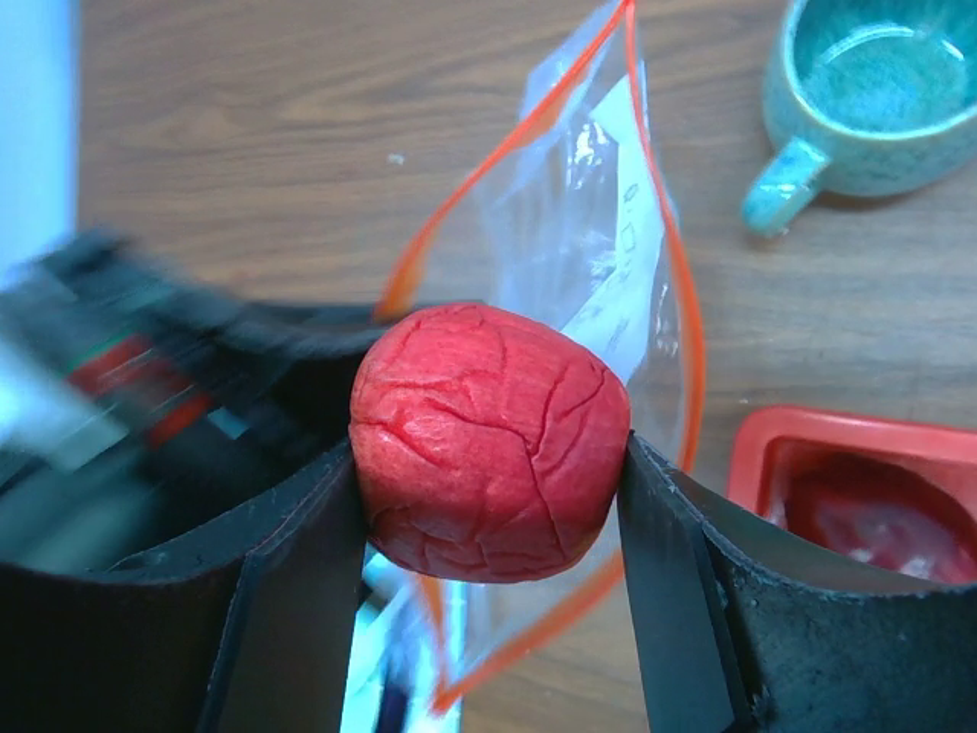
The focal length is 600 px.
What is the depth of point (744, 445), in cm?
27.1
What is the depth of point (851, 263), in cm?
32.0
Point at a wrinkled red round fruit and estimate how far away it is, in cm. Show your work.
Pixel: (489, 443)
Endpoints: (350, 416), (617, 477)
Apparent size = √((617 − 350)² + (477 − 416)²) = 274 px
True size ≈ 5.9 cm
Depth = focal length × true size ÷ apparent size = 600 × 5.9 ÷ 274 = 12.9 cm
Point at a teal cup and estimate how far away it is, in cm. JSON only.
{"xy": [870, 93], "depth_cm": 30.7}
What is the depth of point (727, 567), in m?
0.076
